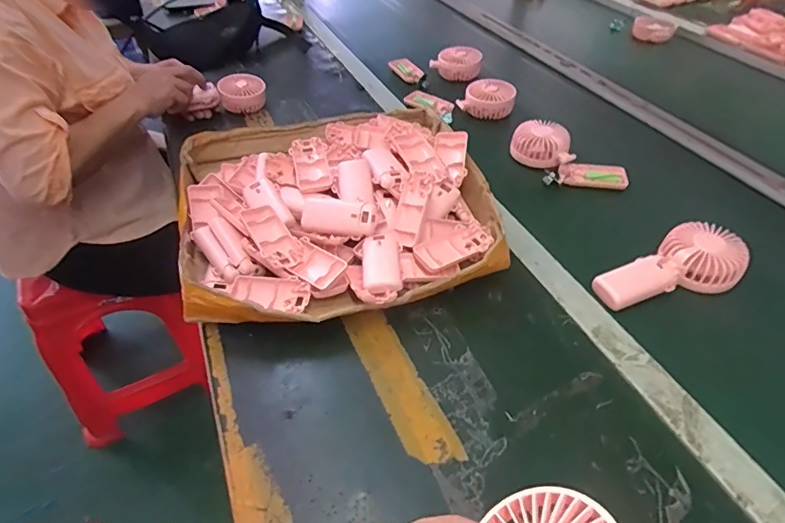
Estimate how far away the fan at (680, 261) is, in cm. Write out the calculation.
Endpoints: (592, 281), (750, 253)
True span ≈ 18.5 cm
Span in pixels = √((750 − 592)² + (281 − 253)²) = 160 px
Focal length ≈ 480 px
Depth = focal length × true span ÷ span in pixels = 480 × 18.5 ÷ 160 = 55.5 cm
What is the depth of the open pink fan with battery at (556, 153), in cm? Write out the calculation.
Endpoints: (521, 123), (621, 191)
True span ≈ 18.5 cm
Span in pixels = √((621 − 521)² + (191 − 123)²) = 121 px
Depth = focal length × true span ÷ span in pixels = 480 × 18.5 ÷ 121 = 73.4 cm
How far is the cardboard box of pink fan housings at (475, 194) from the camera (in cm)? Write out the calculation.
Endpoints: (178, 256), (501, 218)
True span ≈ 44.4 cm
Span in pixels = √((501 − 178)² + (256 − 218)²) = 325 px
Depth = focal length × true span ÷ span in pixels = 480 × 44.4 ÷ 325 = 65.6 cm
